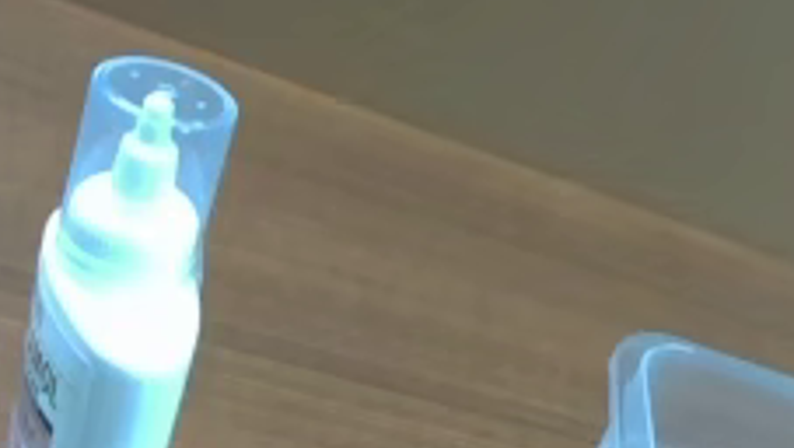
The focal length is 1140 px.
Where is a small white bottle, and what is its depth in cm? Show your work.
Pixel: (113, 334)
Edge pixels: (29, 333), (191, 362)
Apparent span = √((191 − 29)² + (362 − 333)²) = 165 px
Real span ≈ 3.4 cm
Depth = focal length × real span / apparent span = 1140 × 3.4 / 165 = 23.5 cm
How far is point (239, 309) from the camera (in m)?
0.421
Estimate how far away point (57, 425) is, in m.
0.244
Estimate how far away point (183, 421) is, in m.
0.360
